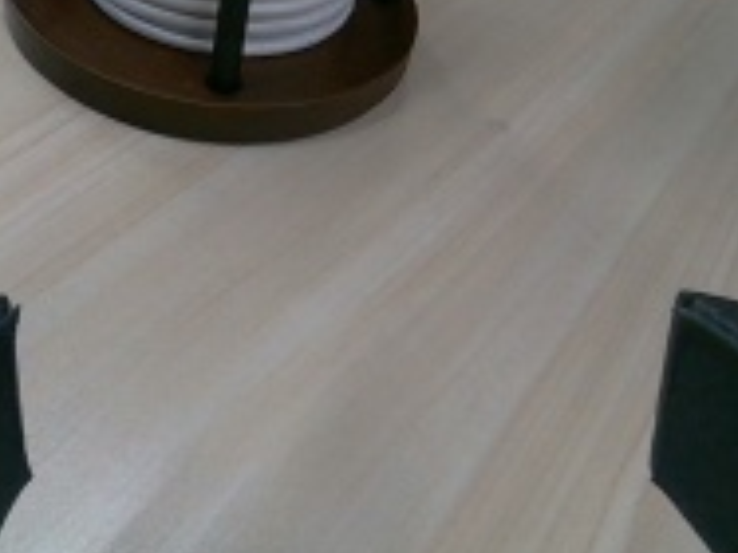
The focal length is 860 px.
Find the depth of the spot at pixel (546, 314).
Roughly 188 millimetres from the viewpoint.

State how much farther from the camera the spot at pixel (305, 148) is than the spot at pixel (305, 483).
Approximately 59 millimetres.

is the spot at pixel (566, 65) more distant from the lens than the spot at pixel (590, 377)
Yes.

